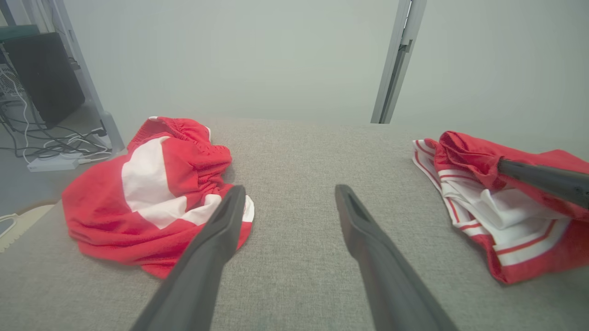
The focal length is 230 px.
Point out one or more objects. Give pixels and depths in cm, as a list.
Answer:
- held garment (464,156): 24.5 cm

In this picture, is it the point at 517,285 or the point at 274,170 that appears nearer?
the point at 517,285

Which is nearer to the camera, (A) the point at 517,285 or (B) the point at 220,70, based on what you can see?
(A) the point at 517,285

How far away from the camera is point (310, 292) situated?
0.174 meters

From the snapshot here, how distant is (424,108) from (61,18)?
3.800ft

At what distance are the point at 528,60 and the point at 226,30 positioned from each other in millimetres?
896

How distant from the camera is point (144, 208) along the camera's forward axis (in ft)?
0.650

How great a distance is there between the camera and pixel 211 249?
7.0cm

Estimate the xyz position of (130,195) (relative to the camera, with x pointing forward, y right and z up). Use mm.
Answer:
(199, -145, -17)

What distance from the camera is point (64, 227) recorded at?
224 millimetres

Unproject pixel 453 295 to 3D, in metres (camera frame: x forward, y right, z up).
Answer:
(0.172, 0.124, -0.094)

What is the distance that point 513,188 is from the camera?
209 millimetres

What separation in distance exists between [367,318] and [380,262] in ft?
0.411

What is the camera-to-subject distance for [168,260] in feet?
0.592

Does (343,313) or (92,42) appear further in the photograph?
(92,42)

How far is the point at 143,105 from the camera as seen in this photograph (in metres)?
0.794

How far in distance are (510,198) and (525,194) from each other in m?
0.013

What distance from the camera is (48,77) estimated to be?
4.169 ft
